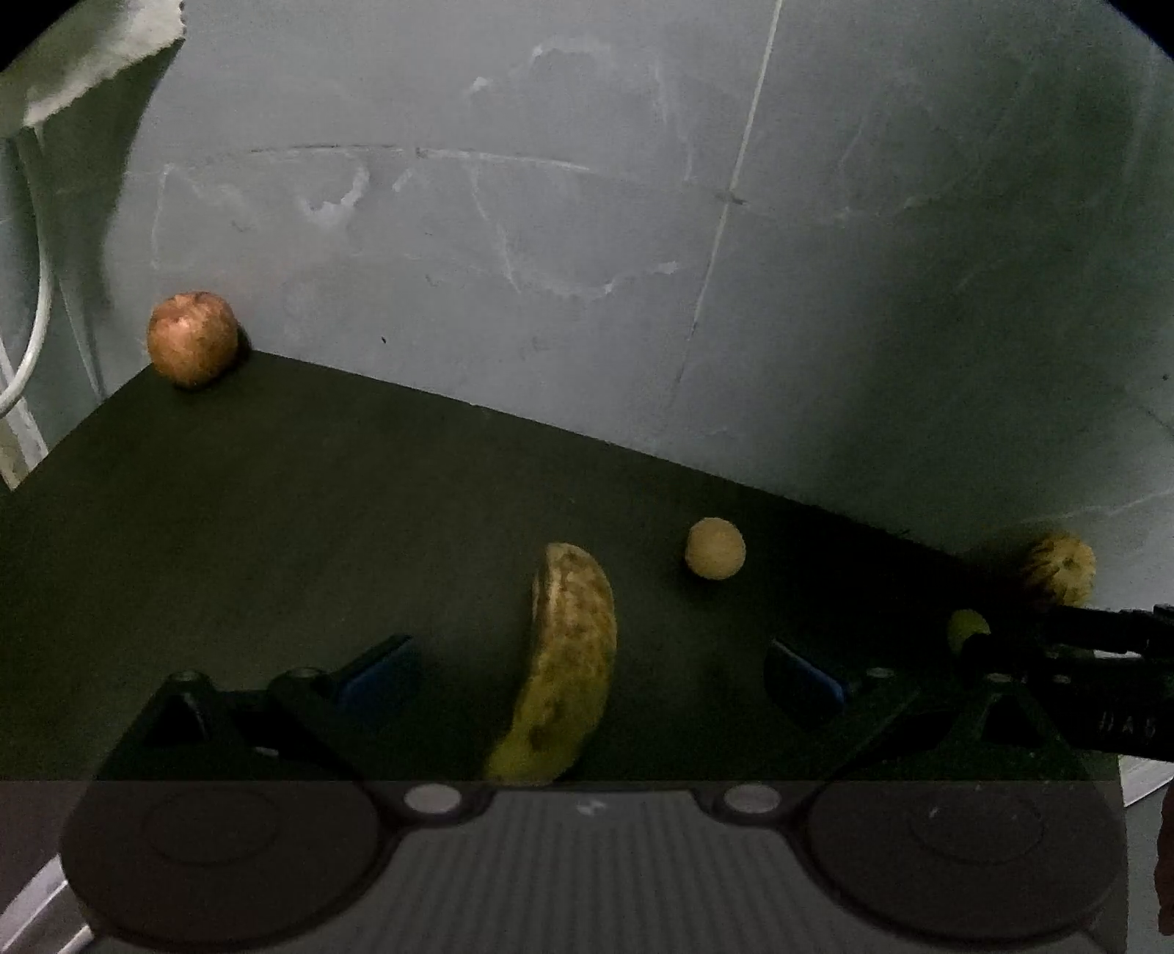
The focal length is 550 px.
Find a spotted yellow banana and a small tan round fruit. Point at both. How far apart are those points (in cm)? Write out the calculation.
Spotted yellow banana: pixel (565, 668), depth ≈ 16.7 cm
Small tan round fruit: pixel (715, 549), depth ≈ 22.7 cm
Difference in the image plane ≈ 6.9 cm
Depth difference = 22.7 − 16.7 = 6.0 cm
Distance = √(difference in the image plane² + depth difference²) = √(6.9² + 6.0²) = 9.1 cm
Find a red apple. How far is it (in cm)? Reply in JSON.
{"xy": [191, 338], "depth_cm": 24.9}
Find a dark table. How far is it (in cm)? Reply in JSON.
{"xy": [293, 514], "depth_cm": 22.9}
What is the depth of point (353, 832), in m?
0.050
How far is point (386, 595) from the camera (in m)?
0.210
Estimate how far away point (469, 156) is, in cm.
21.0
